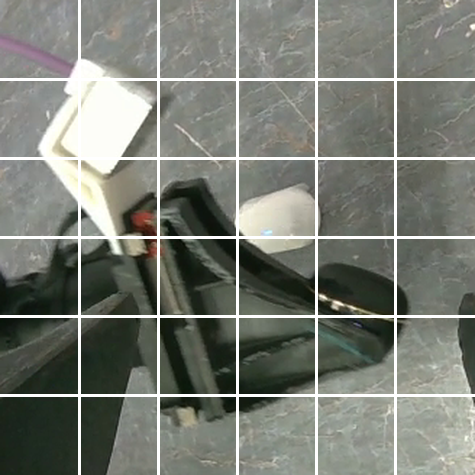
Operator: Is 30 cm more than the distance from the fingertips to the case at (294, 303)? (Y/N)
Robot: Y
